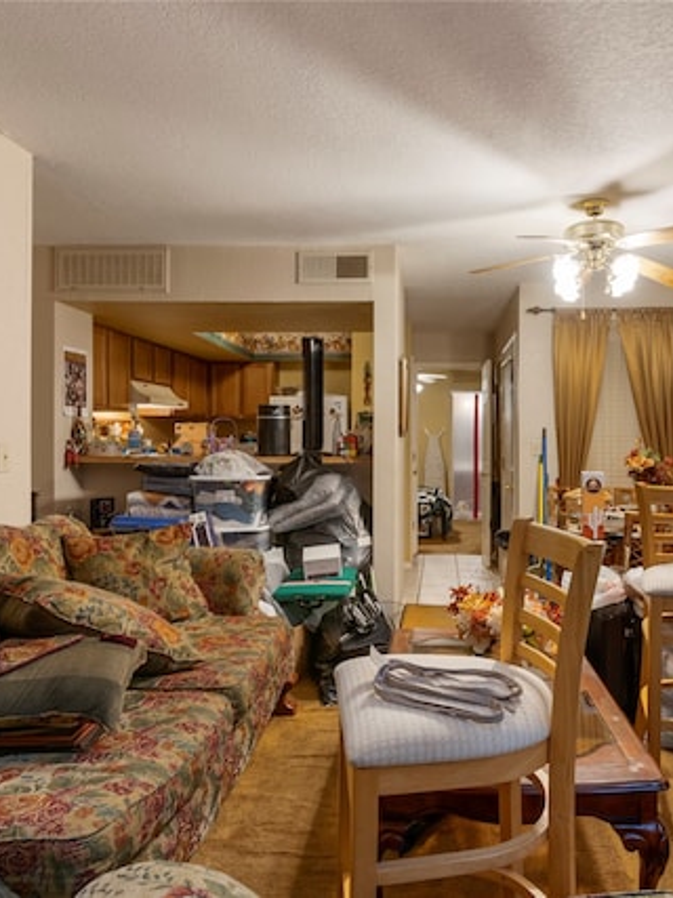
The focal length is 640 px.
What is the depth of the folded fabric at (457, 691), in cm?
131.5
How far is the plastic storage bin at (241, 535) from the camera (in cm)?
384.6
